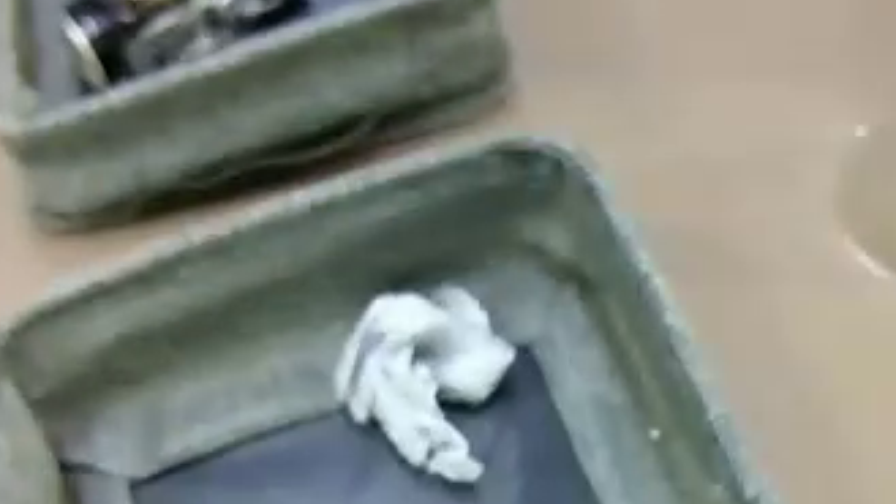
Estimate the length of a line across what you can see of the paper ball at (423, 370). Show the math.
Physical size ≈ 6.4 cm
Edges: (399, 453), (448, 286)
Size in pixels = √((448 - 399)² + (453 - 286)²) = 174 px
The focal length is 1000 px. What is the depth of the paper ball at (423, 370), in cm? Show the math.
Depth = focal length × physical size / size in pixels = 1000 × 6.4 / 174 = 36.8 cm
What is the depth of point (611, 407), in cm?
36.2
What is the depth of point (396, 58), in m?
0.378
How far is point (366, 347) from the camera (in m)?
0.341
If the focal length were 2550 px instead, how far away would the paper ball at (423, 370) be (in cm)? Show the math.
Depth = focal length × physical size / size in pixels = 2550 × 6.4 / 174 = 93.8 cm
